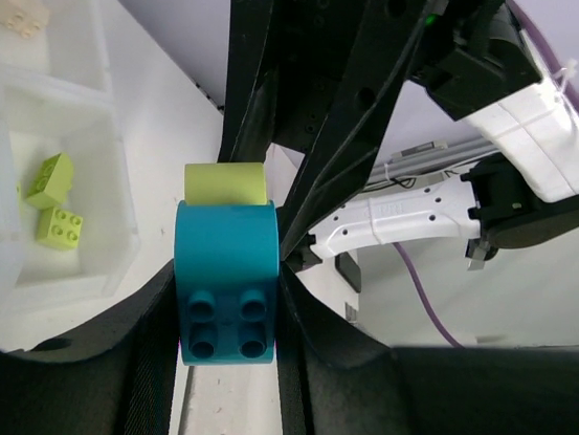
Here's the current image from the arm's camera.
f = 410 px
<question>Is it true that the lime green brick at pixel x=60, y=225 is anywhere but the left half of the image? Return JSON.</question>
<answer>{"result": "no"}</answer>
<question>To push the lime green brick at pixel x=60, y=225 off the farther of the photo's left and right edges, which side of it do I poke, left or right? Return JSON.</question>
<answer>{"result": "left"}</answer>
